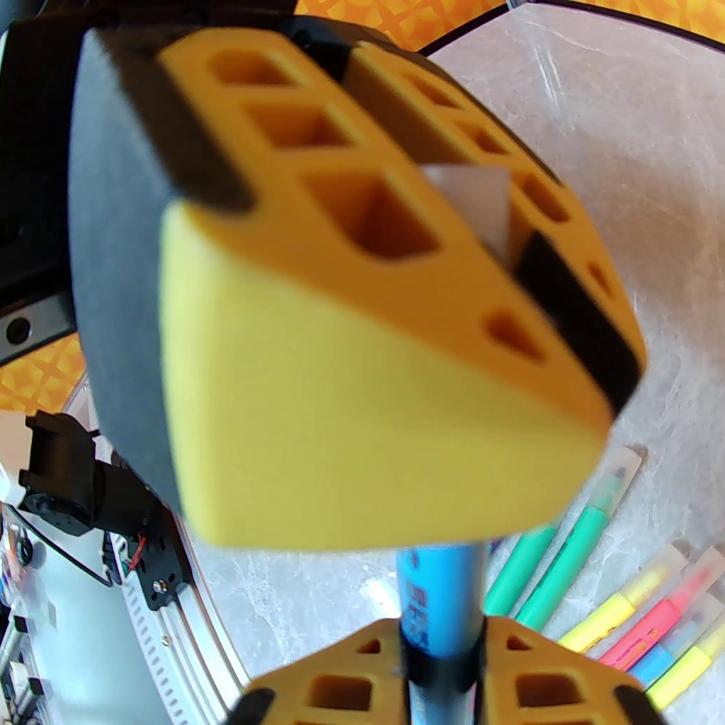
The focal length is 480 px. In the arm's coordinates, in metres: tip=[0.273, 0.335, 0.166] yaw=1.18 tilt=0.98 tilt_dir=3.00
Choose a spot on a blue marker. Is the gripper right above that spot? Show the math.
Blue marker: at (441, 580)
Going straight down, the gripper lands at: (440, 625)
Error right in the image: about 0.010 m
Error up in the image: about 0.008 m
Image right, in the arm's axes = (cos(yaw), sin(yaw)) = (cos(1.18), sin(1.18)) = (0.381, 0.925)
Image up, in the arm's axes = (-sin(yaw), cos(yaw)) = (-0.925, 0.381)
Move = error right * image right + error up * image up = 0.010 * (0.381, 0.925) + 0.008 * (-0.925, 0.381) = (-0.004, 0.012) m
New position = tip + move = (0.273, 0.335) + (-0.004, 0.012) = (0.269, 0.347) m
Distance to move = sqrt((-0.004)^2 + 0.012^2) = 0.013 m
Lined up (within 0.02 m)? 0.013 < 0.02, so yes
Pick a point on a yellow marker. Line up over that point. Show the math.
Yellow marker: at (670, 560)
Going straight down, the gripper lands at: (440, 625)
Error right in the image: about 0.069 m
Error up in the image: about 0.018 m
Image right, in the arm's axes = (cos(yaw), sin(yaw)) = (cos(1.18), sin(1.18)) = (0.381, 0.925)
Image up, in the arm's axes = (-sin(yaw), cos(yaw)) = (-0.925, 0.381)
Move = error right * image right + error up * image up = 0.069 * (0.381, 0.925) + 0.018 * (-0.925, 0.381) = (0.010, 0.071) m
New position = tip + move = (0.273, 0.335) + (0.010, 0.071) = (0.283, 0.406) m
Distance to move = sqrt(0.010^2 + 0.071^2) = 0.072 m
Already lined up (within 0.02 m)? 0.072 >= 0.02, so no
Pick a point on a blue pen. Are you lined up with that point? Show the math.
Blue pen: at (705, 607)
Going straight down, the gripper lands at: (440, 625)
Error right in the image: about 0.088 m
Error up in the image: about -0.011 m, ignoring height (the point only appears above the landing spot because of the viewpoint)
Image right, in the arm's axes = (cos(yaw), sin(yaw)) = (cos(1.18), sin(1.18)) = (0.381, 0.925)
Image up, in the arm's axes = (-sin(yaw), cos(yaw)) = (-0.925, 0.381)
Move = error right * image right + error up * image up = 0.088 * (0.381, 0.925) + (-0.011) * (-0.925, 0.381) = (0.044, 0.077) m
New position = tip + move = (0.273, 0.335) + (0.044, 0.077) = (0.317, 0.412) m
Distance to move = sqrt(0.044^2 + 0.077^2) = 0.089 m
Lined up (within 0.02 m)? 0.089 >= 0.02, so no
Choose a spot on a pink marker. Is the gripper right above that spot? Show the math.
Pink marker: at (711, 565)
Going straight down, the gripper lands at: (440, 625)
Error right in the image: about 0.092 m
Error up in the image: about 0.010 m
Image right, in the arm's axes = (cos(yaw), sin(yaw)) = (cos(1.18), sin(1.18)) = (0.381, 0.925)
Image up, in the arm's axes = (-sin(yaw), cos(yaw)) = (-0.925, 0.381)
Move = error right * image right + error up * image up = 0.092 * (0.381, 0.925) + 0.010 * (-0.925, 0.381) = (0.026, 0.089) m
New position = tip + move = (0.273, 0.335) + (0.026, 0.089) = (0.299, 0.424) m
Distance to move = sqrt(0.026^2 + 0.089^2) = 0.093 m
Lined up (within 0.02 m)? 0.093 >= 0.02, so no
